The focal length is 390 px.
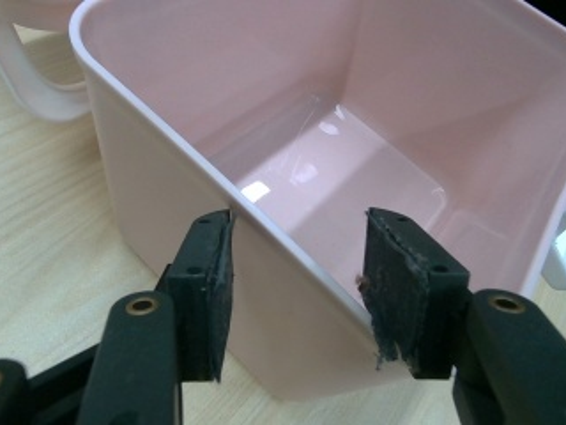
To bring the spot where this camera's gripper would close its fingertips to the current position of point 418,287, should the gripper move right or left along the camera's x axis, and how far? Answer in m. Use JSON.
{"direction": "right", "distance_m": 0.019}

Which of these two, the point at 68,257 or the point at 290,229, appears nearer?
the point at 68,257

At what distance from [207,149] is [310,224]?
81 millimetres

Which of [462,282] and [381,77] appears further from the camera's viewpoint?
[381,77]

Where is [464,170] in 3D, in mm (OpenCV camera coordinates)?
(126, -29, 272)

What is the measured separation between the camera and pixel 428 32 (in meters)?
0.24

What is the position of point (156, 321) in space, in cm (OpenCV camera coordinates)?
(-2.1, 1.8, 6.2)

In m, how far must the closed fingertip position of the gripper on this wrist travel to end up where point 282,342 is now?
0.05

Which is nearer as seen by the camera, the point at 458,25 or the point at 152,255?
the point at 152,255

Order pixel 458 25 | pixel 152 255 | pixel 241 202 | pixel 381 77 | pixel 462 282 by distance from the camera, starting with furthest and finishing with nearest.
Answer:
pixel 381 77
pixel 458 25
pixel 152 255
pixel 241 202
pixel 462 282

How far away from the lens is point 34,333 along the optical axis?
0.18m

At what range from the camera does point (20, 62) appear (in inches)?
7.00

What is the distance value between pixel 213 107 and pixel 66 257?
11.7 cm

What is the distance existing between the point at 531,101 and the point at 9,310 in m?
0.30

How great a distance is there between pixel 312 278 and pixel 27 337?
160 mm

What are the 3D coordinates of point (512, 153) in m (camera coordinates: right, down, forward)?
(0.137, -0.035, 0.234)

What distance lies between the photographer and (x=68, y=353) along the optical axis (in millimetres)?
178

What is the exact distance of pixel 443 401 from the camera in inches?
8.70

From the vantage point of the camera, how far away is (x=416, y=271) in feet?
0.24

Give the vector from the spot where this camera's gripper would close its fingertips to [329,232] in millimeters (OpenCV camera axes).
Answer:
(25, 6, 136)

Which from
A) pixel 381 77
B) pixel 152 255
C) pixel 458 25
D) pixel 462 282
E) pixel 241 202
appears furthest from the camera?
pixel 381 77

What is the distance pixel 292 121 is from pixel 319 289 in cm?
21.3

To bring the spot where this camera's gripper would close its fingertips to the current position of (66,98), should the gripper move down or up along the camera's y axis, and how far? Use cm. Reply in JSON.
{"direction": "up", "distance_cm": 6.8}

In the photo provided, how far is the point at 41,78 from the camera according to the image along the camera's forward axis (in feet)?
0.61

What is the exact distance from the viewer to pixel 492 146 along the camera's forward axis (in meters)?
0.25

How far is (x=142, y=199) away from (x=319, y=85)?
0.19 m

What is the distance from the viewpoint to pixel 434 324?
0.237 feet
